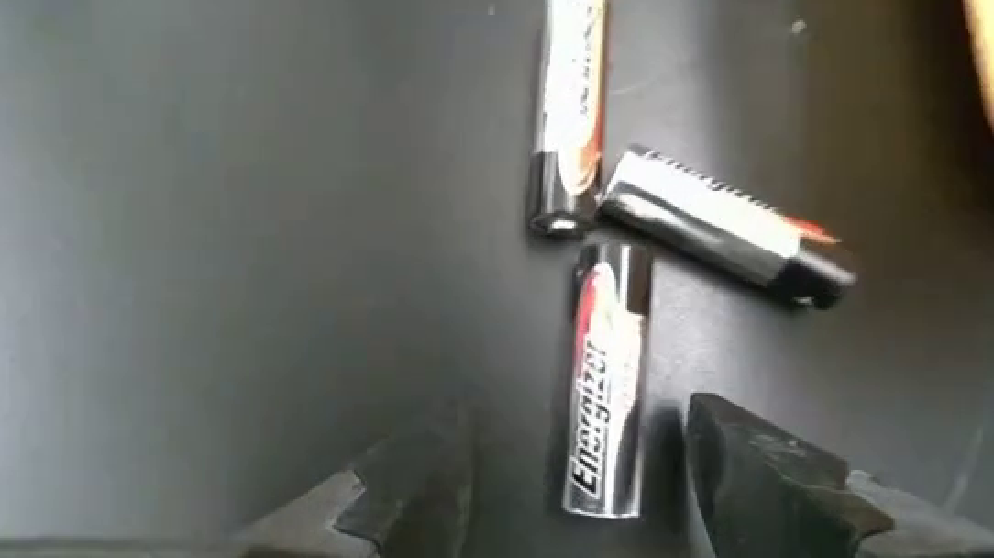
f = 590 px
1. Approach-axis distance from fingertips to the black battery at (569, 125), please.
0.020 m.
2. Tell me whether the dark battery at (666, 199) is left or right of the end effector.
Right.
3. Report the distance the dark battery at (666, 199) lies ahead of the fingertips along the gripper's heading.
0.014 m.
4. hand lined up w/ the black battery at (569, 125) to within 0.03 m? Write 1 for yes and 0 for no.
0
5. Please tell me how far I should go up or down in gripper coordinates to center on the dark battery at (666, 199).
Up: 0.038 m.
